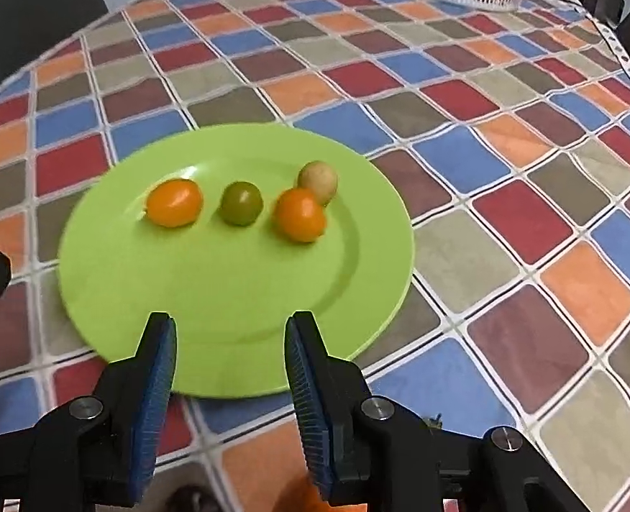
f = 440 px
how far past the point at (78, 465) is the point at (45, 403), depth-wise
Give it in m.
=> 0.139 meters
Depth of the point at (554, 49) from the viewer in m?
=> 0.555 meters
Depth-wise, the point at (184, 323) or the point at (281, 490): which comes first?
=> the point at (281, 490)
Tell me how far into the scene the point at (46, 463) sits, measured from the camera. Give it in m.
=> 0.058 meters
